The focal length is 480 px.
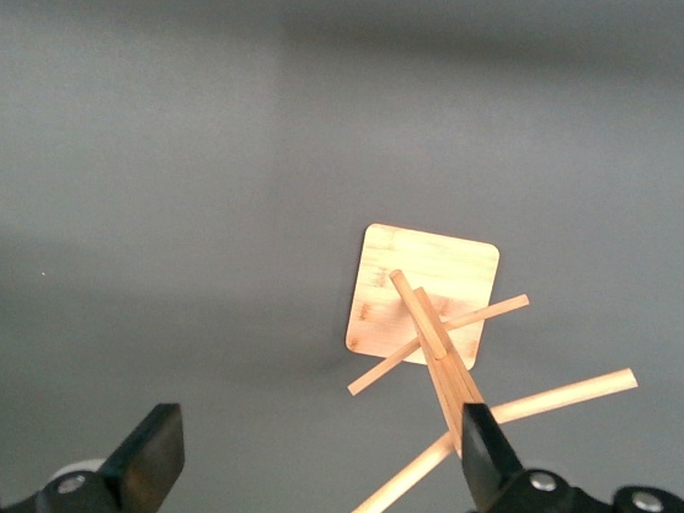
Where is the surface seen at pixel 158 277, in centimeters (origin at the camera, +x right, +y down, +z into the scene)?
(-22.8, 2.6, 59.2)

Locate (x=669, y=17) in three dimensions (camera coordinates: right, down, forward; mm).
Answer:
(369, -269, 526)

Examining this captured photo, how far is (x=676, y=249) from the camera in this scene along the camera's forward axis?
565 millimetres

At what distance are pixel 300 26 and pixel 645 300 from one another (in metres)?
0.526

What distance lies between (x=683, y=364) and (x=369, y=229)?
428 millimetres

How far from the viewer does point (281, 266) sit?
0.584 m

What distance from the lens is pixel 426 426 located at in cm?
61.1

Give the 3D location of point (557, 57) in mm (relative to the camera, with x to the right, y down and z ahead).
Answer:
(247, -228, 536)

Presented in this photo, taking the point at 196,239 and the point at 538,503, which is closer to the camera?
the point at 538,503

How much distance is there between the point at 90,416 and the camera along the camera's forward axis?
0.623 metres

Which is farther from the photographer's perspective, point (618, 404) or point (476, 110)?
point (618, 404)

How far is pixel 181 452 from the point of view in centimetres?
15.3

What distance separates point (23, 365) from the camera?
61.6 centimetres

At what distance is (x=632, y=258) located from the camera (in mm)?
569

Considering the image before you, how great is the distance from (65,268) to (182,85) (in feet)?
0.890

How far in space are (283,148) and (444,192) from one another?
198mm

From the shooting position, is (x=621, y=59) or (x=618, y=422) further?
(x=618, y=422)

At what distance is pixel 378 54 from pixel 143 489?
0.519m

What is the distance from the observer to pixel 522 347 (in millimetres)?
590

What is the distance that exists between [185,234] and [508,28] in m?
0.448

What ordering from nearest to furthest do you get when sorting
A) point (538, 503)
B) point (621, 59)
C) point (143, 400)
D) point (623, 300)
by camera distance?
1. point (538, 503)
2. point (621, 59)
3. point (623, 300)
4. point (143, 400)

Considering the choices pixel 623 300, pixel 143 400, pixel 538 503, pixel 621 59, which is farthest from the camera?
pixel 143 400

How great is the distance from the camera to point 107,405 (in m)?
0.620
